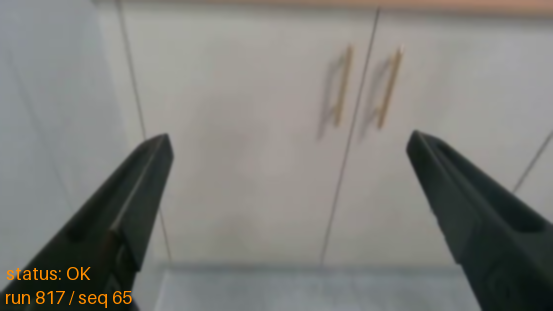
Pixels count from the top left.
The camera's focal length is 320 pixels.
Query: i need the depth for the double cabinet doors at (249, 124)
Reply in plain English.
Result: Looks like 61.5 cm.
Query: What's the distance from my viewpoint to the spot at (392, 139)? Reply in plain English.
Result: Close to 66.6 cm.
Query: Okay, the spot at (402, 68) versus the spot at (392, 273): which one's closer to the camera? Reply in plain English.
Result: The spot at (402, 68) is closer to the camera.
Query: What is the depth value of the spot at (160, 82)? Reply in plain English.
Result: Somewhere near 55.5 cm.
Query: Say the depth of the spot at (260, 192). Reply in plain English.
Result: The camera is 71.8 cm from the spot at (260, 192).
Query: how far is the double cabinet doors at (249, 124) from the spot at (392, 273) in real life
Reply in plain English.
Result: Straight line: 69.8 cm.
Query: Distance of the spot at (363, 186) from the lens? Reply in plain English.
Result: 73.7 cm or so.
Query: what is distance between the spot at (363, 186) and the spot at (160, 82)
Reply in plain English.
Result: approx 48.0 cm
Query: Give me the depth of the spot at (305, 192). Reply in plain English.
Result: It's about 73.0 cm away.
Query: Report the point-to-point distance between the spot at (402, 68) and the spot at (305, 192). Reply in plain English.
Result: Approximately 32.4 cm.
